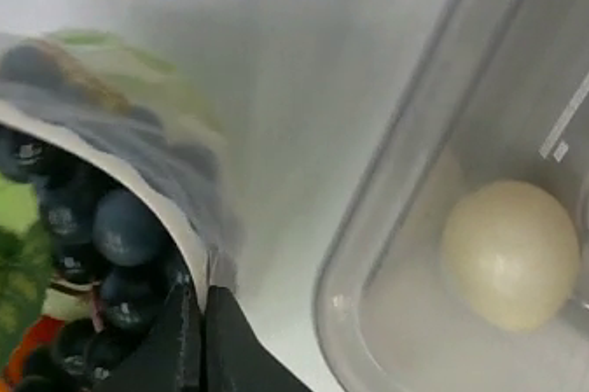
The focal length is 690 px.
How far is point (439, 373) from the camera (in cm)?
32.3
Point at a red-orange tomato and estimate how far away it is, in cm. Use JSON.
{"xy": [42, 331], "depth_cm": 18.2}
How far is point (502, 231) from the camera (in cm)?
25.0
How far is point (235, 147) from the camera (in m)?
0.36
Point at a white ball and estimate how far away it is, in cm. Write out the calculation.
Position in the image: (509, 240)
Endpoints: (479, 189), (548, 317)
Size in the image = sqrt((548 - 479)^2 + (317 - 189)^2) = 145 px
Real size ≈ 5.4 cm
Distance from the camera = focal length * real size / size in the image = 690 * 5.4 / 145 = 25.7 cm
